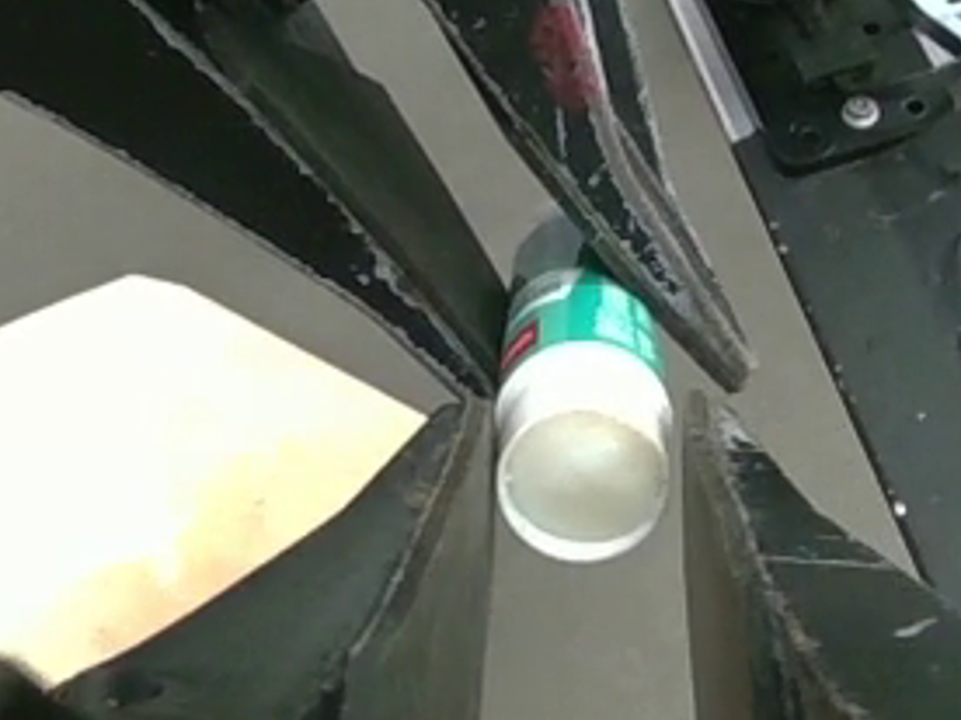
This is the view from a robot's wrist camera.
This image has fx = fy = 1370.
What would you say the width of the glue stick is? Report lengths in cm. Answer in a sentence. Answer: It measures about 1.8 cm.
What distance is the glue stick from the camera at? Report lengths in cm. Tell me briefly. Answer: Estimated at 13.8 cm.
